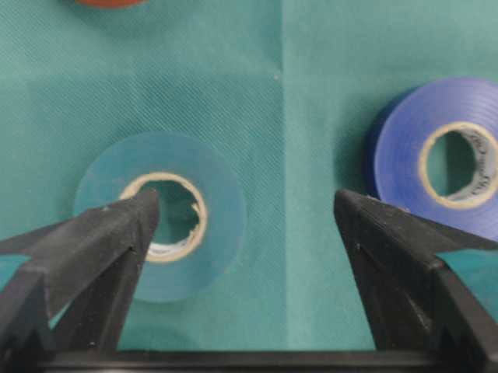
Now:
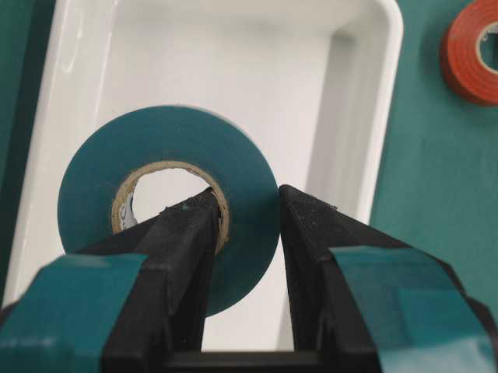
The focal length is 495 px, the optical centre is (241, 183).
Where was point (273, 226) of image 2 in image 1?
moved
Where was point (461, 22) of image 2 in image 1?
out of view
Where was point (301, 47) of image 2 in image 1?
out of view
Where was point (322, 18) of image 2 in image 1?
out of view
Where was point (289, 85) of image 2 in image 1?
out of view
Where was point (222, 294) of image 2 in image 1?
moved
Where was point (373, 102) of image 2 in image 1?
out of view
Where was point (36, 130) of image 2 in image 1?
out of view
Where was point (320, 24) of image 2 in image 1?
out of view
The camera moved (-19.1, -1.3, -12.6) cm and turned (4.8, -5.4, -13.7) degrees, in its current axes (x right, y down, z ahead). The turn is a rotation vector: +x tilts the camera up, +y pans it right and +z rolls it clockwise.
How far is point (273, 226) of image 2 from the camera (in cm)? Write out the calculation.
In image 1: it moved, so can't triangulate
Depth ≈ 13.8 cm
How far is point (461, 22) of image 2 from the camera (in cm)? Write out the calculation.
In image 1: out of view, so can't triangulate
Depth ≈ 33.8 cm
